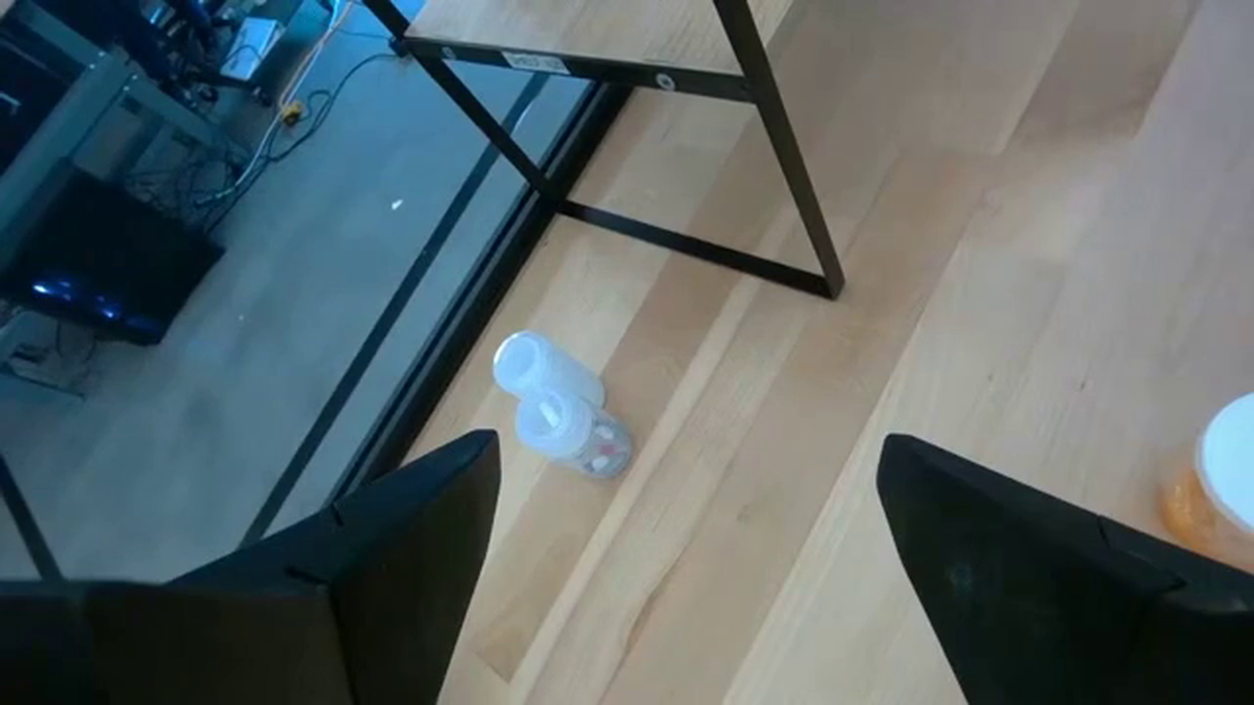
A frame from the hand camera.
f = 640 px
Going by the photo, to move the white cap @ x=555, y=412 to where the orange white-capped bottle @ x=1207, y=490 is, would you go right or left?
right

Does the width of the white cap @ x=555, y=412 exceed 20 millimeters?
Yes

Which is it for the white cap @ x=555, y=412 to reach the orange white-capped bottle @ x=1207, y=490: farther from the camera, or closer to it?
closer

